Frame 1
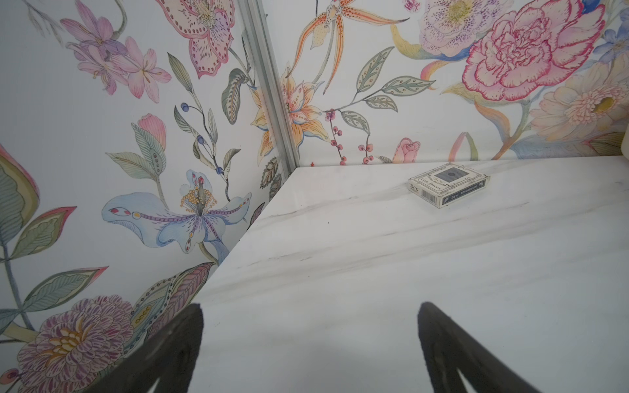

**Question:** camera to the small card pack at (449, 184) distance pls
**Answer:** 12.9 inches

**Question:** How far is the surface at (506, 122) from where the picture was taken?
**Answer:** 15.4 inches

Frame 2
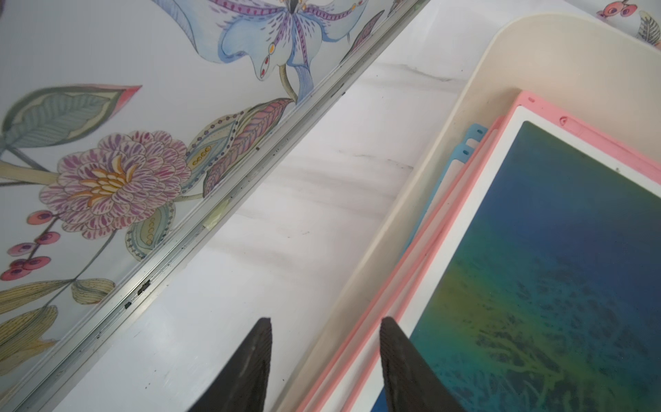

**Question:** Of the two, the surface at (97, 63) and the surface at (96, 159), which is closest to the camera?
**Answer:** the surface at (97, 63)

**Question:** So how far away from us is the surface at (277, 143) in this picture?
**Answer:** 10.4 inches

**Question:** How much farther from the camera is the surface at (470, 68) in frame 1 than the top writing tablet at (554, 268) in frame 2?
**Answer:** 9.4 inches

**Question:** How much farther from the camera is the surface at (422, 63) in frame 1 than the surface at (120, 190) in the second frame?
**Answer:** 8.8 inches

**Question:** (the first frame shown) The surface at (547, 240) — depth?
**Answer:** 9.4 inches

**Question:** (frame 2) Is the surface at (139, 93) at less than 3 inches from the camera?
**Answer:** no

